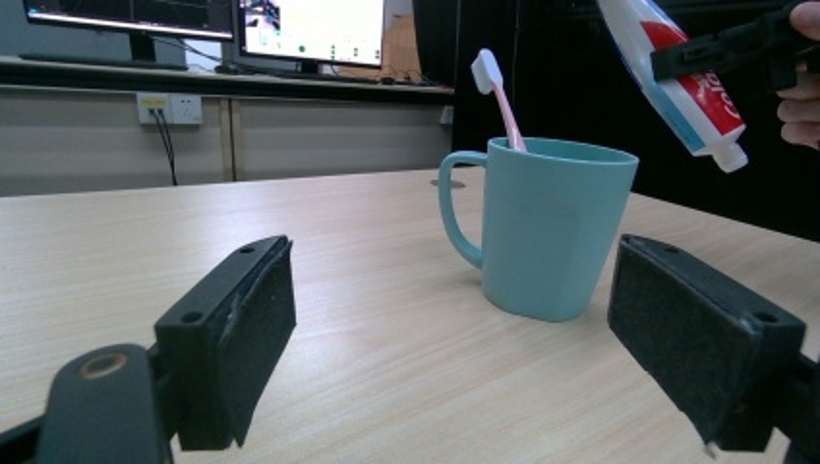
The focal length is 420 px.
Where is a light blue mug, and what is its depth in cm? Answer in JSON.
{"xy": [559, 186], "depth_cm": 22.1}
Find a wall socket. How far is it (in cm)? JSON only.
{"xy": [180, 107], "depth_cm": 123.6}
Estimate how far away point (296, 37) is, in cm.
165.2
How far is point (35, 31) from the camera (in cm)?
197.8
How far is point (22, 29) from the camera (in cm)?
197.2
